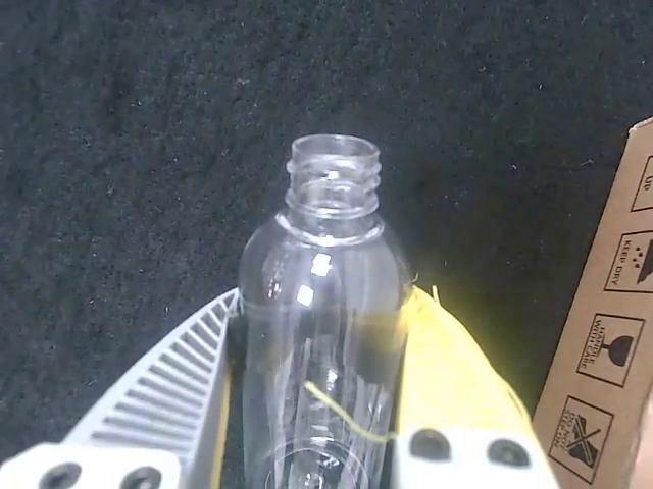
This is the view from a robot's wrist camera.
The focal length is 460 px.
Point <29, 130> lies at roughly seventeen centimetres from the camera.
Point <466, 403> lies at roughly nine centimetres from the camera.
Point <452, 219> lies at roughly eighteen centimetres from the camera.
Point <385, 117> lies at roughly eighteen centimetres from the camera.
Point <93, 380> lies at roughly sixteen centimetres from the camera.
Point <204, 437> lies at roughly eight centimetres from the camera.
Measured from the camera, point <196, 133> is seventeen centimetres away.
